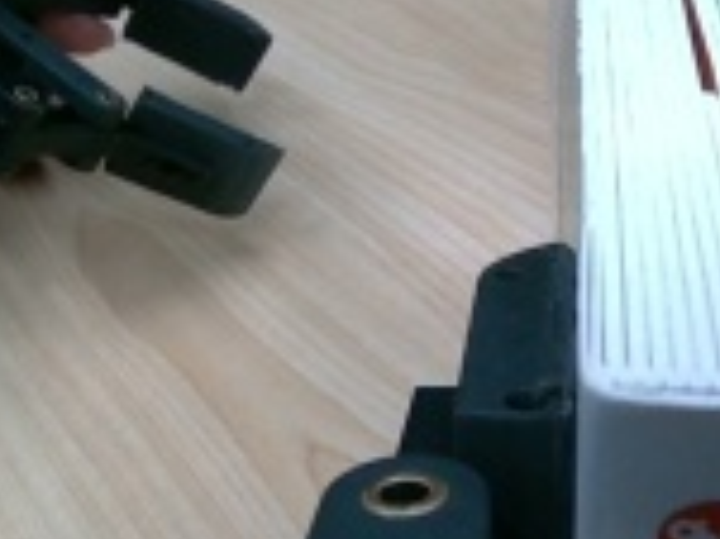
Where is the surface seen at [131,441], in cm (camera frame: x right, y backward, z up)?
(-4.9, -24.5, -3.9)

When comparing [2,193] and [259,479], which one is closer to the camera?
[259,479]

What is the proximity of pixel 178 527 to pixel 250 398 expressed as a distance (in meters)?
0.038

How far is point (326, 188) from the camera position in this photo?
31.7 cm

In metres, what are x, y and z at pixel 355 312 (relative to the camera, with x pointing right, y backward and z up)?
(0.000, -0.268, -0.011)

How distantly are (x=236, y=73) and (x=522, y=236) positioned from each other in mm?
119

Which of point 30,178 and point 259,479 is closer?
point 259,479

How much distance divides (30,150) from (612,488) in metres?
0.215

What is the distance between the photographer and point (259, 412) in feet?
0.805

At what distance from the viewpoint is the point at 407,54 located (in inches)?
14.98

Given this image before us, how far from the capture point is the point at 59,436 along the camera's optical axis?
250mm

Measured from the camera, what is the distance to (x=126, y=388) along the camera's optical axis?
0.259m

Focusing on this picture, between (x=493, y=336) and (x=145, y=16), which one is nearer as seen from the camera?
(x=493, y=336)

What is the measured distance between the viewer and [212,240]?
30.4 centimetres

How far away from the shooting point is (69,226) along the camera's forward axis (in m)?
0.321

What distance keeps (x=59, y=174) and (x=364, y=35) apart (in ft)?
0.402

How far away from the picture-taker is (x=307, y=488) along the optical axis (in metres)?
0.224

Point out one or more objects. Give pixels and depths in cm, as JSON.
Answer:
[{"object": "white book", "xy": [712, 283], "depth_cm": 6.9}]
